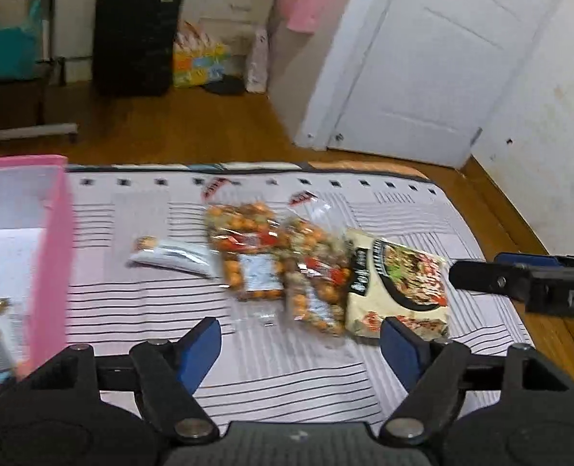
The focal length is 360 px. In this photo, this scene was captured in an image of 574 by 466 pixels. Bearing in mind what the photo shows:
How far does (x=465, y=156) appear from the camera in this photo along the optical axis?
175.9cm

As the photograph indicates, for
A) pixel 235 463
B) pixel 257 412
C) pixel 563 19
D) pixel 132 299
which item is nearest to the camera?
pixel 235 463

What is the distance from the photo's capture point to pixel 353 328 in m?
0.376

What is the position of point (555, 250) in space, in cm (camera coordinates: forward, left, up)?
(130.2, -121.5, -7.4)

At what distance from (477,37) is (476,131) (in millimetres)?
555

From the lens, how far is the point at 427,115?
149.1cm

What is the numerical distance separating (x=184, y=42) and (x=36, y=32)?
0.691 metres

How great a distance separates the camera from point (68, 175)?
0.453m

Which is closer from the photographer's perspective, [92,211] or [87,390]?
[87,390]

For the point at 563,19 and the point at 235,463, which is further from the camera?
the point at 563,19

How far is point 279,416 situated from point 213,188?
0.287 meters

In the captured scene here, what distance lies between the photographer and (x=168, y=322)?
35.1 cm

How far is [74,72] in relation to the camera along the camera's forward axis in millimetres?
1350

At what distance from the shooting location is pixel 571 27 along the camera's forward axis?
1.044 metres

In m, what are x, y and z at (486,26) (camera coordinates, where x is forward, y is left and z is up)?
(1.170, -0.836, 0.883)

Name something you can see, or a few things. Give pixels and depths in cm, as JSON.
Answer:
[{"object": "black suitcase", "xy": [133, 33], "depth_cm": 119.0}, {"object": "pink box", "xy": [50, 250], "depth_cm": 27.4}, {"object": "white door", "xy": [437, 47], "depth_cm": 123.0}, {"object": "small white sachet", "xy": [169, 255], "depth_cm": 38.2}, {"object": "cream noodle packet", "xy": [398, 293], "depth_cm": 39.8}]

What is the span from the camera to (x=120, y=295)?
357 millimetres

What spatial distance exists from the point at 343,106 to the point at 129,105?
90.0cm
